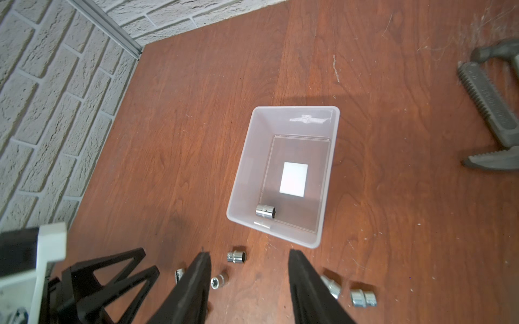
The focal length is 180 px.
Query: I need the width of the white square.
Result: roughly 0.036 m
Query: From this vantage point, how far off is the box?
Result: roughly 0.263 m
